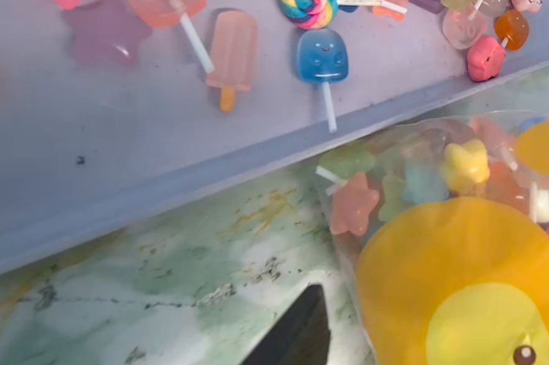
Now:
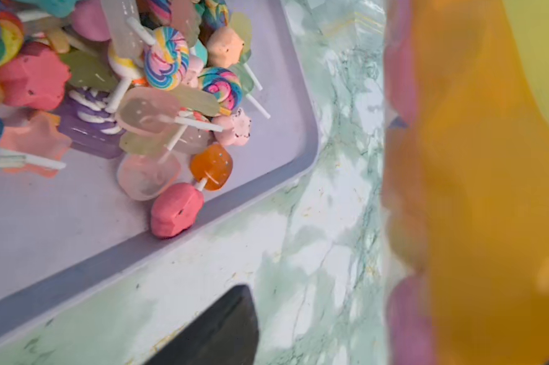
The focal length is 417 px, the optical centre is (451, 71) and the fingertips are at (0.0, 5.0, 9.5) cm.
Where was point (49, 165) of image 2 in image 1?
[397, 10]
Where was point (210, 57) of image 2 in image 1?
out of view
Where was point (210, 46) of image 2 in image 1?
out of view
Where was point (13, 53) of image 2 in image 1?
out of view
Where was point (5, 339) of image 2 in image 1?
[387, 122]
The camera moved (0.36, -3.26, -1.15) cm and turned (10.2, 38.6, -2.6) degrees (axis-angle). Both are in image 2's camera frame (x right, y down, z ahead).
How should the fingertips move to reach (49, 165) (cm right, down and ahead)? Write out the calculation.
Match in image 1: (397, 10)
Lens distortion: small, but non-square pixels can throw off triangulation
Depth by eye ≈ 15.1 cm
Right of the camera ≈ -14.6 cm
Down from the camera ≈ 3.2 cm
Offset = (right, down, depth) − fingertips = (-14.6, 3.2, 15.1) − (0.0, 5.0, 9.5) = (-14.6, -1.8, 5.6) cm
Is that point where the fingertips would close? no
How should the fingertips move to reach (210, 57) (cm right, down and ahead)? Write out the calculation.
Match in image 1: out of view, so can't triangulate
Depth by eye ≈ 24.4 cm
Right of the camera = (x − centre x) × depth / focal length = (210 − 451) × 24.4 / 417 = -14.1 cm
Down from the camera = (y − centre y) × depth / focal length = (57 − 71) × 24.4 / 417 = -0.8 cm
Offset = (right, down, depth) − fingertips = (-14.1, -0.8, 24.4) − (0.0, 5.0, 9.5) = (-14.1, -5.8, 14.9) cm
Is that point where the fingertips would close? no
